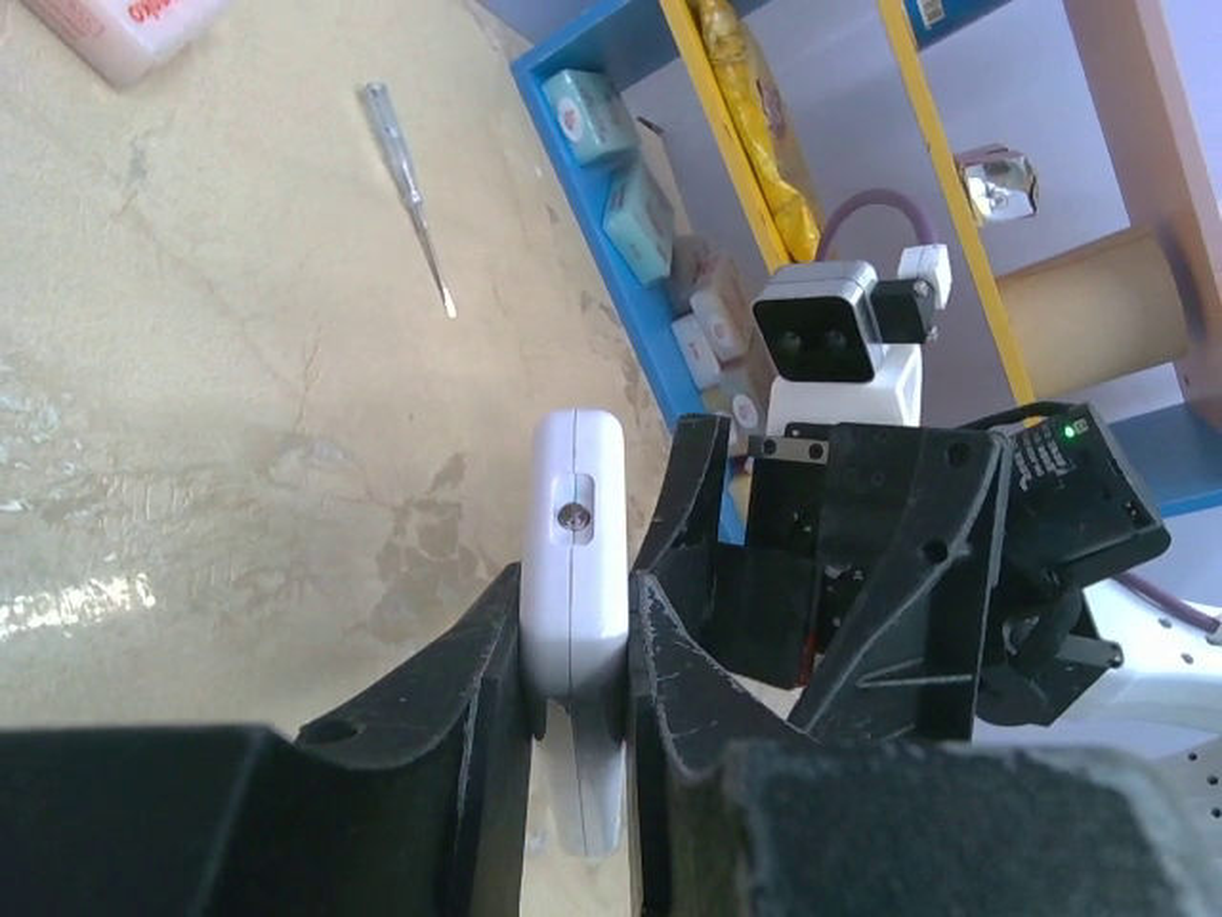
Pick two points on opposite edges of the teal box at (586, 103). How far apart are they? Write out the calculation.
Real size ≈ 7.2 cm
Opposite edges: (570, 68), (610, 153)
Apparent size = √((610 - 570)² + (153 - 68)²) = 94 px
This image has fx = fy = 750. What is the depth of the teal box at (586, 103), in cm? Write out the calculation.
Depth = focal length · real size / apparent size = 750 · 7.2 / 94 = 57.4 cm
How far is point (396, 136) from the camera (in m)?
0.42
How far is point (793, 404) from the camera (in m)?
0.29
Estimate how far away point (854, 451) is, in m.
0.26
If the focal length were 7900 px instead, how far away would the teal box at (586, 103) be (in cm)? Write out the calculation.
Depth = focal length · real size / apparent size = 7900 · 7.2 / 94 = 605.1 cm
